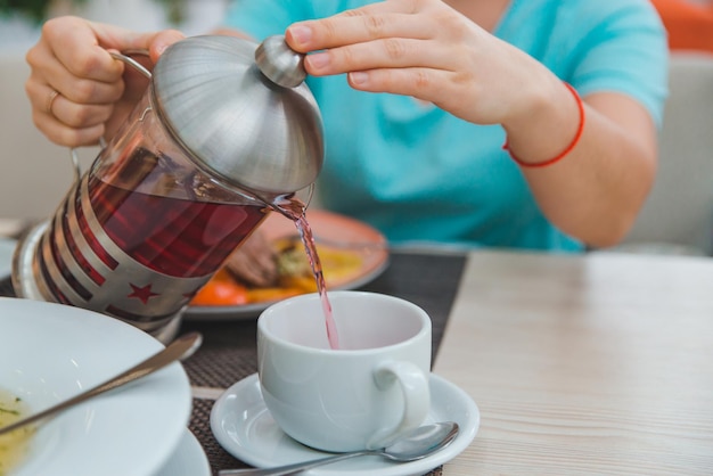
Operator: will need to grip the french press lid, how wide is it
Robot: 0.11 m
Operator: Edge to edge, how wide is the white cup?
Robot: 0.09 m
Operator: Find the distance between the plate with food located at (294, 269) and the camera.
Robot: 0.94 m
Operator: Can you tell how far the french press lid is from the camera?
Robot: 0.63 m
